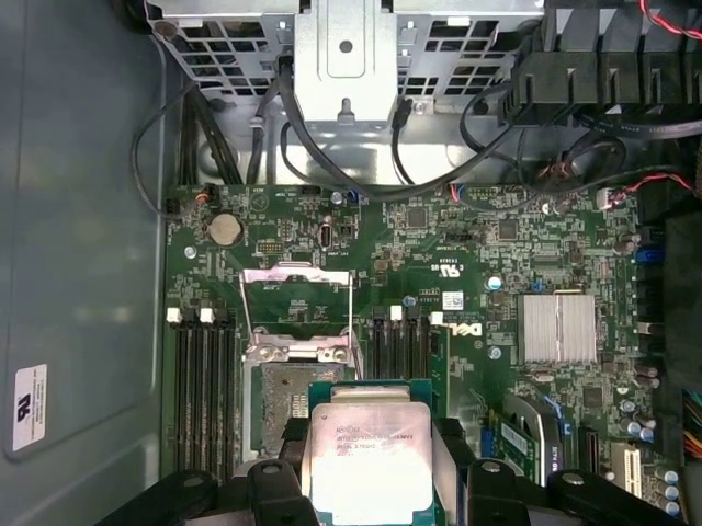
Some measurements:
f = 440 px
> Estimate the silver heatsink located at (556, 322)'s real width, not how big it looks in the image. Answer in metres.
Approximately 0.045 metres.
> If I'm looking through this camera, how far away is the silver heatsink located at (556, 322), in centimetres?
It's roughly 26.5 centimetres from the lens.
